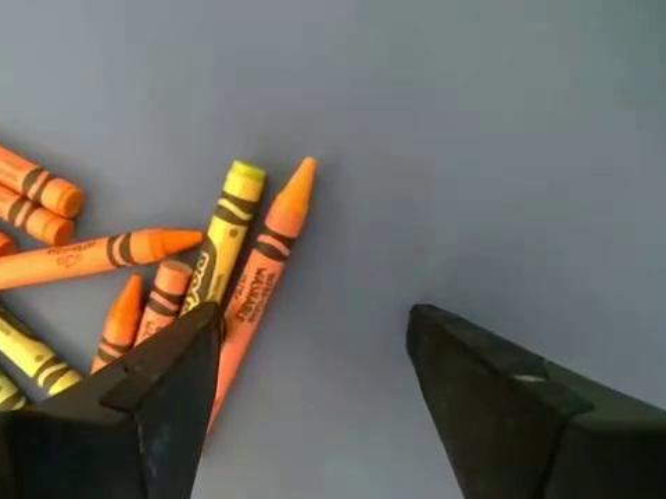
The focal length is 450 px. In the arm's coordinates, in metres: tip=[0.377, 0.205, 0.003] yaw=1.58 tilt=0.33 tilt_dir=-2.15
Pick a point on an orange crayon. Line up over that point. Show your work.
Orange crayon: pixel (268, 264)
Spot straight below the gripper: (322, 323)
Offset right in the image ≈ -0.012 m
Offset up in the image ≈ 0.016 m
Image right, in the arm's axes = (cos(yaw), sin(yaw)) = (cos(1.58), sin(1.58)) = (-0.009, 1.000)
Image up, in the arm's axes = (-sin(yaw), cos(yaw)) = (-1.000, -0.009)
Move = offset right × image right + offset up × image up = -0.012 × (-0.009, 1.000) + 0.016 × (-1.000, -0.009) = (-0.016, -0.012) m
Target = tip + move = (0.377, 0.205) + (-0.016, -0.012) = (0.361, 0.193) m
Distance to move = √((-0.016)² + (-0.012)²) = 0.02000 m
Already lined up (within 0.02 m)? 0.02000 ≥ 0.02, so no
